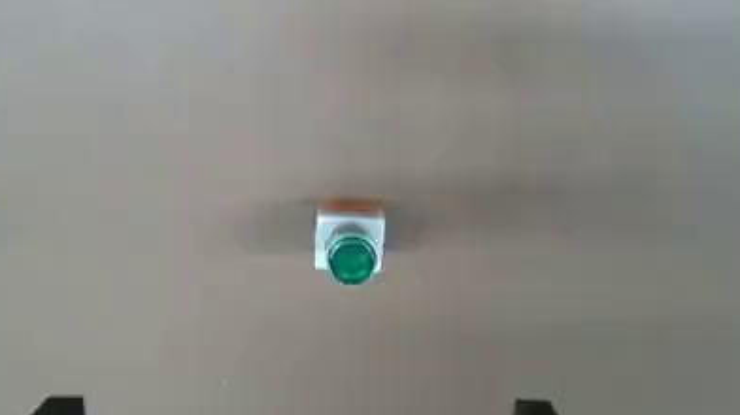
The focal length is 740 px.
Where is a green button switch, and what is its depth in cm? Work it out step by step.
Position in the image: (350, 249)
Edge pixels: (352, 232), (352, 283)
Apparent span = 283 - 232 = 51 px
Actual span ≈ 2.7 cm
Depth = focal length · actual span / apparent span = 740 · 2.7 / 51 = 39.2 cm
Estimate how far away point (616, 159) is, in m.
0.442
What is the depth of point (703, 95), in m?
0.435
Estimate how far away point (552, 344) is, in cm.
46.5
